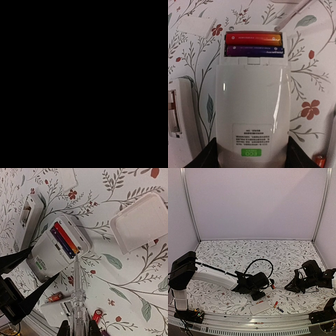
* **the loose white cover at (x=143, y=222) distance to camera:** 12 cm
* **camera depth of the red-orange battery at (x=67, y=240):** 16 cm
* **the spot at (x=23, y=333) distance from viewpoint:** 62 cm
